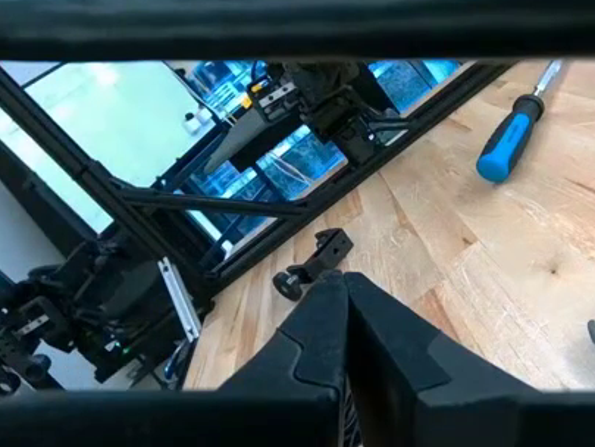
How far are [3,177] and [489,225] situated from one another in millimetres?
3160

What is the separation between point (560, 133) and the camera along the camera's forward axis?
46.0 cm

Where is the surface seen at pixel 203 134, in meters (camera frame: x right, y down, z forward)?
(-0.653, -0.621, 3.296)

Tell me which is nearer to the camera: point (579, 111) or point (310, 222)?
point (579, 111)

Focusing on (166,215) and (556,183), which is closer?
(556,183)

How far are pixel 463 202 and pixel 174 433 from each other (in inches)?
19.25

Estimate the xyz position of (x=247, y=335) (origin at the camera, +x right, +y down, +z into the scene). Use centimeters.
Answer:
(-6.3, 14.2, 60.8)

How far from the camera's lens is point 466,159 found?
0.56 m

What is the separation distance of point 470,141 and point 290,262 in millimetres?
300

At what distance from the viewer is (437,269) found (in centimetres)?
42.9

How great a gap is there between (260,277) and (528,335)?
0.48 meters

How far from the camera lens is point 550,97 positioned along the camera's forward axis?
531mm

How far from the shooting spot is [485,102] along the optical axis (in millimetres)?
651

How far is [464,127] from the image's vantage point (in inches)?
25.06

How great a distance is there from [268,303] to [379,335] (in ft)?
1.88

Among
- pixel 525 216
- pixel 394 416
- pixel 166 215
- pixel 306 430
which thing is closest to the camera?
pixel 306 430

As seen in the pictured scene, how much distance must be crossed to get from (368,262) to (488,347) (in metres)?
0.22

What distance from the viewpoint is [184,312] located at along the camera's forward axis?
75.9 cm

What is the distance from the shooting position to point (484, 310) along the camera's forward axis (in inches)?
13.79

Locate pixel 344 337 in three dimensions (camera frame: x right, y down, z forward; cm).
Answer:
(0.7, 1.8, 7.6)

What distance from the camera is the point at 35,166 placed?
2.66 metres

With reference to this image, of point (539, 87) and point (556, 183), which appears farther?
point (539, 87)

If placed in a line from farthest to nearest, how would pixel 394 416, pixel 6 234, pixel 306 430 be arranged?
pixel 6 234
pixel 394 416
pixel 306 430
